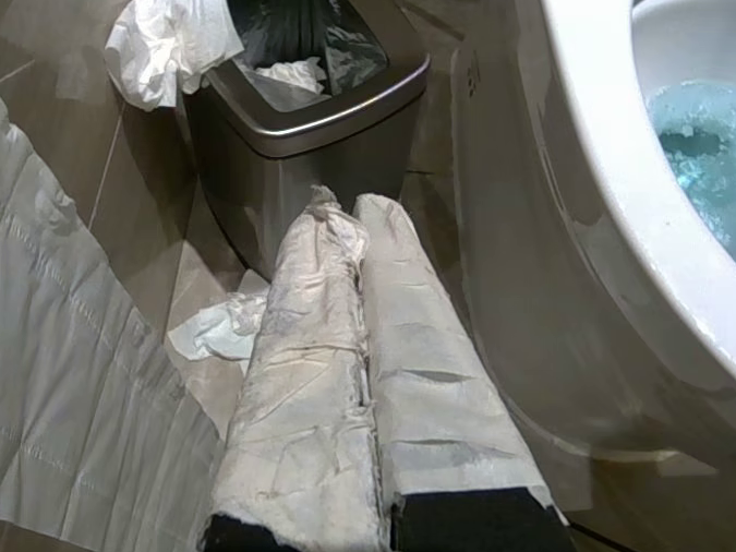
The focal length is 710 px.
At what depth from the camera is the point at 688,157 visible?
66.6 centimetres

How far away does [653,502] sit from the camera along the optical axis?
739mm

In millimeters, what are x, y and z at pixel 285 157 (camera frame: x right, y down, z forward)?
(-69, -96, 570)

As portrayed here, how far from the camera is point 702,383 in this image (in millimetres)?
372

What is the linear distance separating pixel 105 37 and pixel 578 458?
1.956 feet

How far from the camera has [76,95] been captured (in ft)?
1.544

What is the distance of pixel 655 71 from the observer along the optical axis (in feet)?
1.966

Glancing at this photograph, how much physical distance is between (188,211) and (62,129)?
1.251ft

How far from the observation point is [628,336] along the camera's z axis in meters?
0.420

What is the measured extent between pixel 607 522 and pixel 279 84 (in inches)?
20.56

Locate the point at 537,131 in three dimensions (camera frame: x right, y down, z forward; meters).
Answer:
(0.104, -0.091, 0.458)

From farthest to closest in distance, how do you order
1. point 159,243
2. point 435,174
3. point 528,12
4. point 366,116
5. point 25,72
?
point 435,174
point 159,243
point 366,116
point 528,12
point 25,72

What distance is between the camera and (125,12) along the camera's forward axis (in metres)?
0.546

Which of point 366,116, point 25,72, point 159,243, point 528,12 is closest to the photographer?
point 25,72

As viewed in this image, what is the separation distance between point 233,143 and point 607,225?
318mm

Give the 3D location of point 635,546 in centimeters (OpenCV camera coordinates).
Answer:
(25.2, 25.7, 71.7)

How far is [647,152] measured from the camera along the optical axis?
1.347ft

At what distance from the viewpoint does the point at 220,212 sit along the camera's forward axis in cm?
72.4

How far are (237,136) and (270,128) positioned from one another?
3.6 centimetres

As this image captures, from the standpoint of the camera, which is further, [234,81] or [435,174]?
[435,174]

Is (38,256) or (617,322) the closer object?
(38,256)

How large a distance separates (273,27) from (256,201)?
19.9cm

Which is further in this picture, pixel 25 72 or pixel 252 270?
pixel 252 270
